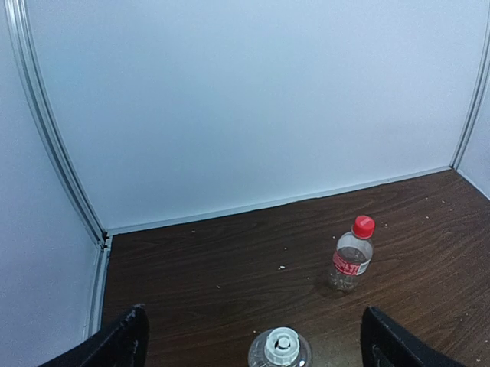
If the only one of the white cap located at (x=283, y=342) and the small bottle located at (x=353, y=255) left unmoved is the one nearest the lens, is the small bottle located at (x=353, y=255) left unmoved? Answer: no
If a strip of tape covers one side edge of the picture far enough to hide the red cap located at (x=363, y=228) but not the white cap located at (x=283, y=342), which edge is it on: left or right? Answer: right
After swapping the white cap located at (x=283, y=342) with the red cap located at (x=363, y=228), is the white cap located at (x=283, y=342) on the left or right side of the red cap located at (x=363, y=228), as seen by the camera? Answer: right
